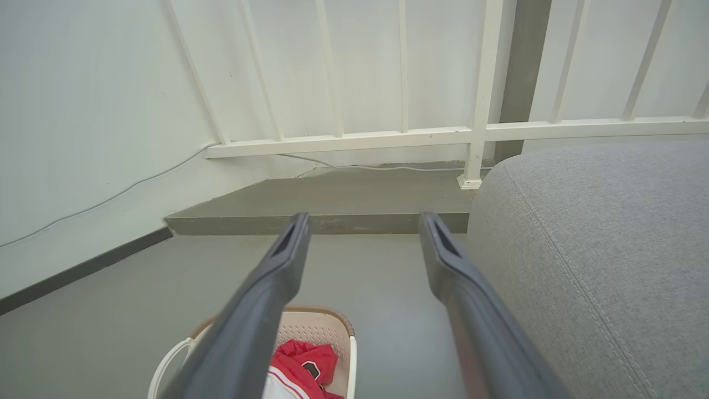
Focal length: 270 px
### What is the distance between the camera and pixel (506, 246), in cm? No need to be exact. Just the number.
36

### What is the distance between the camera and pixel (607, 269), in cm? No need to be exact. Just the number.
24

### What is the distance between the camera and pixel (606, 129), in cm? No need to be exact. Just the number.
69

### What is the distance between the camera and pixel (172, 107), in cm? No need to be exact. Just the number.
80

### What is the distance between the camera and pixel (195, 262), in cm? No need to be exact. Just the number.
81

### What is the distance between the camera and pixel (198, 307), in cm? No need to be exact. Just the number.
67

